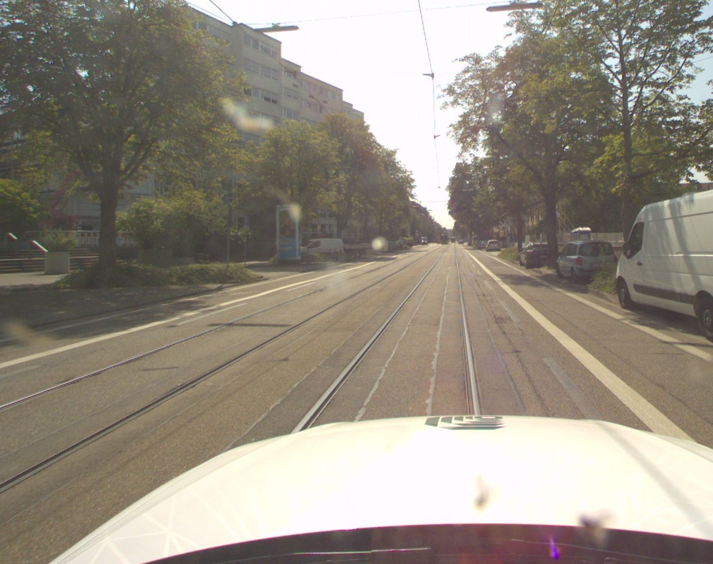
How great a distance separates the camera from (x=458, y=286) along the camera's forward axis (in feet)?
51.0

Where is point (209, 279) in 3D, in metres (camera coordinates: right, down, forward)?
(-5.25, -0.19, 19.53)

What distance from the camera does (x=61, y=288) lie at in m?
17.1

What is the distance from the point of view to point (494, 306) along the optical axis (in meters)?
10.6

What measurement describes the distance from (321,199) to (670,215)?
3301cm

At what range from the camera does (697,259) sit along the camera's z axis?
22.5ft

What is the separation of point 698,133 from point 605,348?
300 inches

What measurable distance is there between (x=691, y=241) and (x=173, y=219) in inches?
1106

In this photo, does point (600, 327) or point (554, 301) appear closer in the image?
point (600, 327)

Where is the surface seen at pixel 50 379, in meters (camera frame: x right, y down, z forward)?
(-3.34, 1.05, 6.40)

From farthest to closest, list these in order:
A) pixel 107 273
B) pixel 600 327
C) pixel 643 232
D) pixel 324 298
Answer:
1. pixel 107 273
2. pixel 324 298
3. pixel 643 232
4. pixel 600 327

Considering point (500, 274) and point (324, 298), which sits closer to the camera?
point (324, 298)

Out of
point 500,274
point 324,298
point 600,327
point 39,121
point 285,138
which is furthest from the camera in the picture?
point 285,138

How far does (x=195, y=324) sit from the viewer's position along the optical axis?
9.95 meters

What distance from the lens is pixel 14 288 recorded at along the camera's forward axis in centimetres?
1704

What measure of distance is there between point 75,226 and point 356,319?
31.3 meters

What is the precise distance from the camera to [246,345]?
7.90 m

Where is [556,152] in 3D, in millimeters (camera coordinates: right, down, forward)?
(7884, -4986, 17207)

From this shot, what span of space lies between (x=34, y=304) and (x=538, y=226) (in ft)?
216

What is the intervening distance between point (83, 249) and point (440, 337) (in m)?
30.9

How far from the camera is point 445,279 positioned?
18.7 m

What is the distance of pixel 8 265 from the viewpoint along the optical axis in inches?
1035

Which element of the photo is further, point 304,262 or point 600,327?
point 304,262
